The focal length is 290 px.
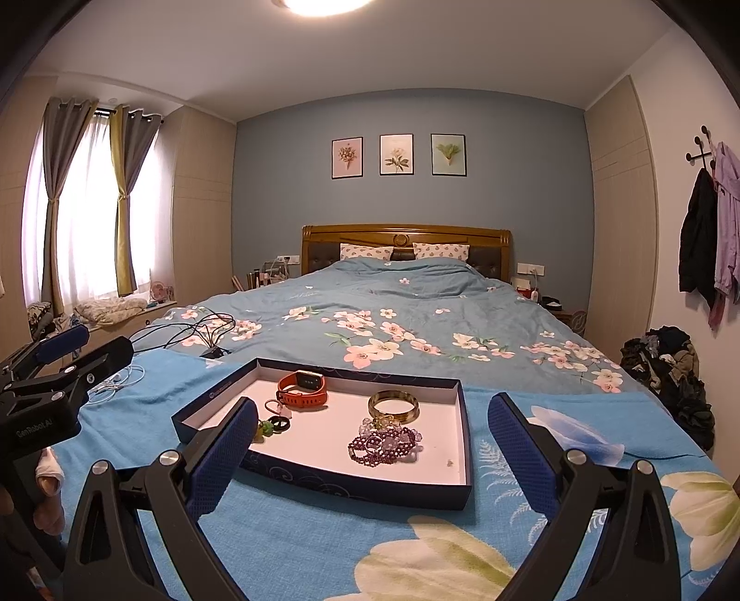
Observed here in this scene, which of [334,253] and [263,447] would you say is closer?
[263,447]

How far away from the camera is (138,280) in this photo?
77.77 inches

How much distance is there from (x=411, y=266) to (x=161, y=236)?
223.9 centimetres

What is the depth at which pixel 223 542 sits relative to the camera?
0.459 feet

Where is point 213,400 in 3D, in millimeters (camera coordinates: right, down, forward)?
(-196, 100, 305)

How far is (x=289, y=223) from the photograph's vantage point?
8.373 feet

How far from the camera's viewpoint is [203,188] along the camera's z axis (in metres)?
2.201

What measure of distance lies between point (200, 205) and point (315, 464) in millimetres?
2837

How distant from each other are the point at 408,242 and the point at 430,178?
1.977 feet

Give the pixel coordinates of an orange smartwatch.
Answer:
[303,391]

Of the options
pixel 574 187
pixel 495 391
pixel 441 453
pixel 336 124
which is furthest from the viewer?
pixel 336 124

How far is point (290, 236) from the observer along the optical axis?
258.1 centimetres

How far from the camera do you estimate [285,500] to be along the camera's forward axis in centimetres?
19.4

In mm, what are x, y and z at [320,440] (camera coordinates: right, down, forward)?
(-54, 126, 276)

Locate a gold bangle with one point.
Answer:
[393,405]

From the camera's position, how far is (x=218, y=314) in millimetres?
1098

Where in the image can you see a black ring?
[280,423]

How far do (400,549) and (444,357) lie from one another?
55.6cm

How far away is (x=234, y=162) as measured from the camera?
2518 millimetres

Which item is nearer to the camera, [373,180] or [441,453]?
[441,453]
